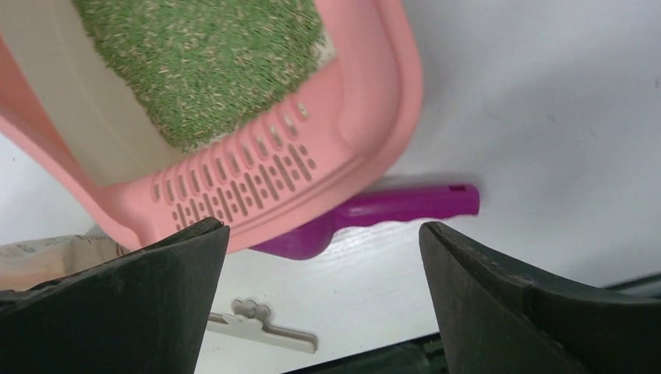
Prompt: If the gripper shifted slightly left, as seen from its camera, would its distance to the magenta scoop at pixel (433, 202) become larger or smaller?
Response: Larger

Prompt: If the gripper moves left in the camera's view, relative to the magenta scoop at pixel (433, 202) is it heading away from it or toward it?
Response: Away from it

